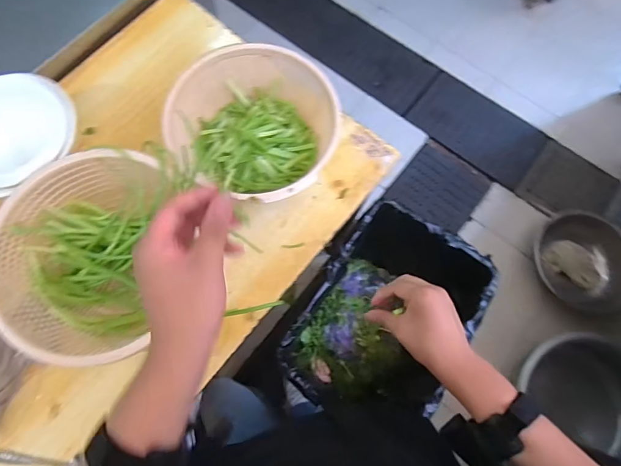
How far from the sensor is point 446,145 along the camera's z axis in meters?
1.626

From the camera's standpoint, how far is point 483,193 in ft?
5.086

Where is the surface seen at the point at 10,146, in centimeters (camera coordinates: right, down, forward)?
(-49.3, -14.1, 62.8)

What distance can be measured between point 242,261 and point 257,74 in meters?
0.343

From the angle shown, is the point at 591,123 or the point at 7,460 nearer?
the point at 7,460

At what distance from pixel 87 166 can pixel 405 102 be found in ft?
4.455

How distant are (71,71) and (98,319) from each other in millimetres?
511

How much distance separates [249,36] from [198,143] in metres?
1.118

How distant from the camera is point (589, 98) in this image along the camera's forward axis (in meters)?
1.659

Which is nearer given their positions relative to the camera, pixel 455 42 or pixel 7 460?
pixel 7 460

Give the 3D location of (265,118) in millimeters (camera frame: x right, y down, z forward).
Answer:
(-82, -209, 716)

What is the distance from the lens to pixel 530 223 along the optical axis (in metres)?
1.508

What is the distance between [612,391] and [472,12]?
1597mm

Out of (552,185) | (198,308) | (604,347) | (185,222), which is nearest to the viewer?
(198,308)

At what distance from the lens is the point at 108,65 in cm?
79.9

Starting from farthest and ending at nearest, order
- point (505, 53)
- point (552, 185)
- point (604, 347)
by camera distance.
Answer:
point (505, 53) > point (552, 185) > point (604, 347)

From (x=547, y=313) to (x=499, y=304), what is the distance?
0.480 ft

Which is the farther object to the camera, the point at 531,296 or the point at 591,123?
the point at 591,123

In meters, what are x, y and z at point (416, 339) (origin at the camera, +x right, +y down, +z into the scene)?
(0.121, 0.123, 0.478)

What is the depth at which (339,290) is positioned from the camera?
1126 millimetres

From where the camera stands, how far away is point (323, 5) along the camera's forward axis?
1801mm

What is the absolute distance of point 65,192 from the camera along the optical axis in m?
0.632

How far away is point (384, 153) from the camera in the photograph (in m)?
0.755
